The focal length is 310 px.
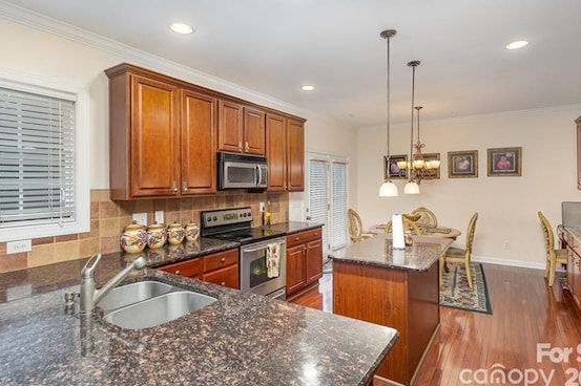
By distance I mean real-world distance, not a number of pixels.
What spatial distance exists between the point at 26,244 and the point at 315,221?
385 cm

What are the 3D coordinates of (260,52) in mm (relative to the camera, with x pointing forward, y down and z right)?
(2881, -1303, -278)

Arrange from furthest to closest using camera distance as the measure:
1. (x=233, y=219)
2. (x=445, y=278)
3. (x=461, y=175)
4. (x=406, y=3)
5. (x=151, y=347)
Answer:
(x=461, y=175) → (x=445, y=278) → (x=233, y=219) → (x=406, y=3) → (x=151, y=347)

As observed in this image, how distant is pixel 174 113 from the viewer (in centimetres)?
284

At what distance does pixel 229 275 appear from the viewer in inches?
116

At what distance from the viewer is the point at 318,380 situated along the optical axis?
0.89 metres

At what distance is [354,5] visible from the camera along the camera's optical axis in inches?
81.2

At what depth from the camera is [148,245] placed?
279cm

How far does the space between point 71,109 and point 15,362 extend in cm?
210

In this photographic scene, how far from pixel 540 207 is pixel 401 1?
4680mm

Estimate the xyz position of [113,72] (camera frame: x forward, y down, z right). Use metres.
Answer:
(2.61, -0.98, -1.43)

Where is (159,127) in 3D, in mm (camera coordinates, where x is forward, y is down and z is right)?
(2725, -564, -1112)

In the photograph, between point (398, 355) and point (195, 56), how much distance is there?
3.07 m

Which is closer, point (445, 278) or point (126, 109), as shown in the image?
point (126, 109)

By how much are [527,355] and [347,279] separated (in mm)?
1684

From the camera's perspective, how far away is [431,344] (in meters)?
2.81

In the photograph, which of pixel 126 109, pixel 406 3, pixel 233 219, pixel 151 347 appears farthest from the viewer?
pixel 233 219

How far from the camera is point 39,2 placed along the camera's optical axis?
214cm

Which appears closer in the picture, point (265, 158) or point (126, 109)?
point (126, 109)

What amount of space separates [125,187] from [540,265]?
6.01 metres

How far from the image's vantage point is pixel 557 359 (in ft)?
8.25

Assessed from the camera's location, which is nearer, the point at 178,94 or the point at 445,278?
the point at 178,94

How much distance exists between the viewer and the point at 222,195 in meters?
3.68
